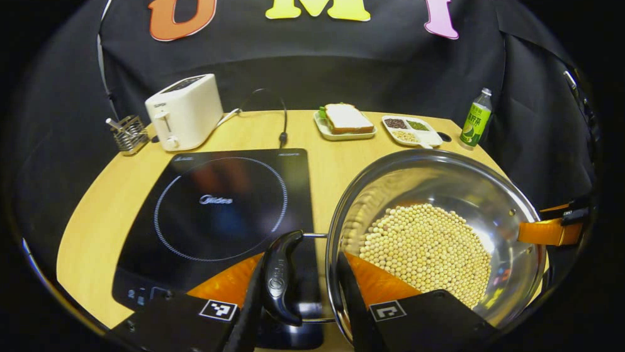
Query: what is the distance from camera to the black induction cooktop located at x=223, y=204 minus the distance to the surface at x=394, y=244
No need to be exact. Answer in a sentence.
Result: From the viewpoint, the black induction cooktop located at x=223, y=204 is farther than the surface at x=394, y=244 by approximately 5 cm.
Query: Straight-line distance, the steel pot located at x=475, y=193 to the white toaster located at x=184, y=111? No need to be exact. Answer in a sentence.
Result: The white toaster located at x=184, y=111 lies at a distance from the steel pot located at x=475, y=193 of about 53 cm.
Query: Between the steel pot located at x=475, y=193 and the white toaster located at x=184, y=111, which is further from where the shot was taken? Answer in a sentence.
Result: Between the steel pot located at x=475, y=193 and the white toaster located at x=184, y=111, the one that lies farther from the camera is the white toaster.
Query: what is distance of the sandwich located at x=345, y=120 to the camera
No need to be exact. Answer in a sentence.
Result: The camera is separated from the sandwich located at x=345, y=120 by 45 cm.
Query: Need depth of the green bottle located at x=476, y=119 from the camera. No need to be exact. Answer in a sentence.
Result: The green bottle located at x=476, y=119 lies at roughly 36 cm from the camera.
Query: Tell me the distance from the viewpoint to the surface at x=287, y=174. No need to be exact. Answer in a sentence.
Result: The camera is separated from the surface at x=287, y=174 by 30 cm.
